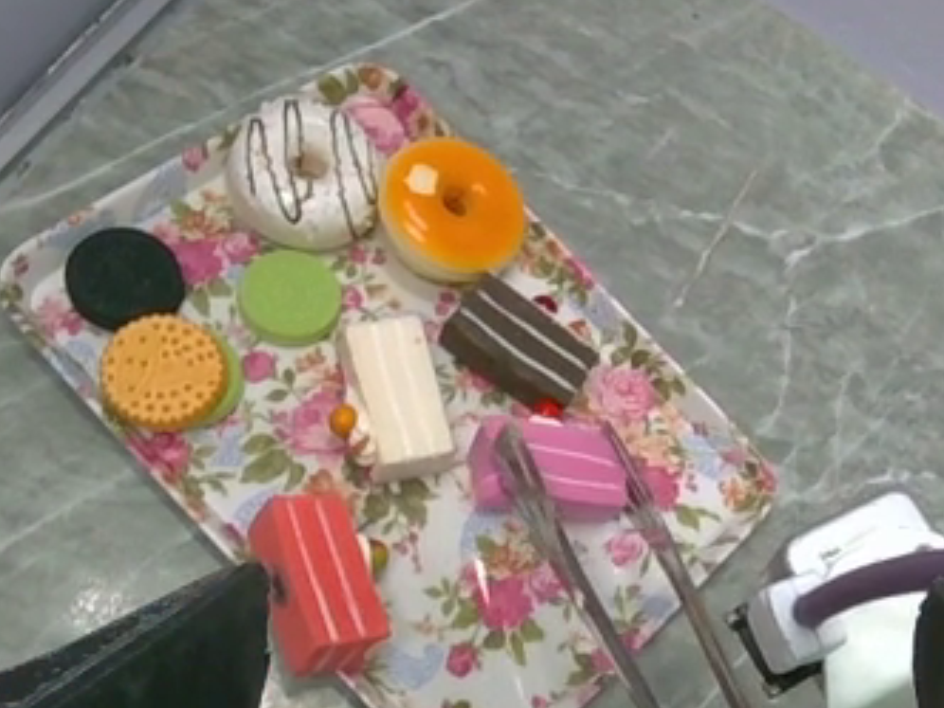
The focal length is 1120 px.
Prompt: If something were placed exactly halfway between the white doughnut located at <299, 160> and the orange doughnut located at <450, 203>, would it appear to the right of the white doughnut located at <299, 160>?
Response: Yes

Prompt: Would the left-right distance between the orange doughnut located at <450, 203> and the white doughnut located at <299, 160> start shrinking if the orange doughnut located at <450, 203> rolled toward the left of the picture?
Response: Yes

